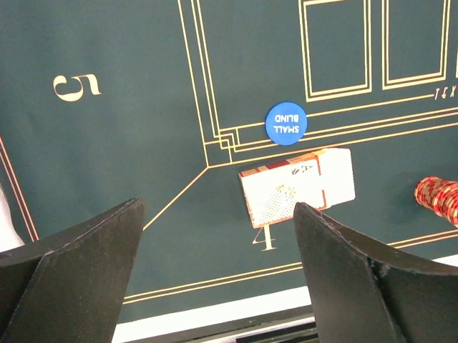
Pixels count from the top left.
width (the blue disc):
4.8 centimeters.
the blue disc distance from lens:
31.7 centimeters.
